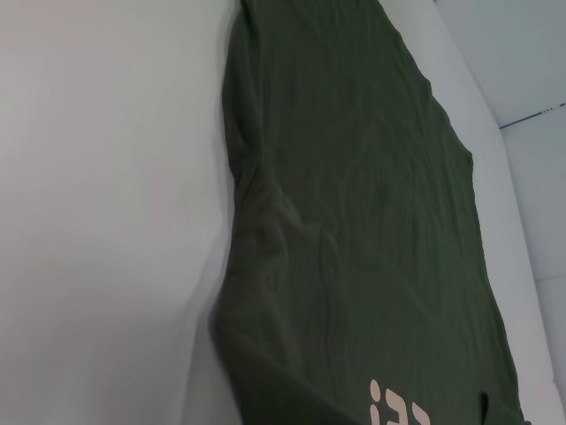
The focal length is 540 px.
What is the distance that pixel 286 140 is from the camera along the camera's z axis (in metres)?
0.345

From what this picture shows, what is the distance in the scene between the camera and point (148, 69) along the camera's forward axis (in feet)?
0.832

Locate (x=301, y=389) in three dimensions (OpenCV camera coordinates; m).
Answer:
(0.012, 0.084, 0.264)

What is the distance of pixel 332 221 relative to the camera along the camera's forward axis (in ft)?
1.189

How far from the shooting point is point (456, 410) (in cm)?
45.4

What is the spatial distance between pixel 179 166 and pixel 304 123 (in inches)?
5.87

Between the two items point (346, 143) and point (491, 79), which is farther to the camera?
point (491, 79)

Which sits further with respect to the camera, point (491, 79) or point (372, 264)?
point (491, 79)

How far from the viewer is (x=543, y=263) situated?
1.009 meters

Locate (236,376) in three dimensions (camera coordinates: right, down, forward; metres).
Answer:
(-0.018, 0.069, 0.234)

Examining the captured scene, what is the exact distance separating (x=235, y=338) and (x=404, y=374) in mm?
199

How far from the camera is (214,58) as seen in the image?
0.305 m

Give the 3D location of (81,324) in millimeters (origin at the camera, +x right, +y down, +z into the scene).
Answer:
(-66, 37, 184)

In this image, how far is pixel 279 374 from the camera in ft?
0.825

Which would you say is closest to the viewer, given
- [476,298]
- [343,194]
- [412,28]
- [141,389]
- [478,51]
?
[141,389]

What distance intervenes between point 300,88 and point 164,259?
208mm

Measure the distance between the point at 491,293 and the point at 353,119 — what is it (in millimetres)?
335

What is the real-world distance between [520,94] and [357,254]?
0.900m

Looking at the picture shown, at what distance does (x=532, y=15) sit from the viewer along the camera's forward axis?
968 mm

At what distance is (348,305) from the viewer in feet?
1.080

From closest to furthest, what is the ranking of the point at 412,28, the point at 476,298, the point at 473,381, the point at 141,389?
the point at 141,389
the point at 473,381
the point at 476,298
the point at 412,28

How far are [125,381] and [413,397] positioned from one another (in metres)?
0.260

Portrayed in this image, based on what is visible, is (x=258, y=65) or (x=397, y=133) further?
(x=397, y=133)
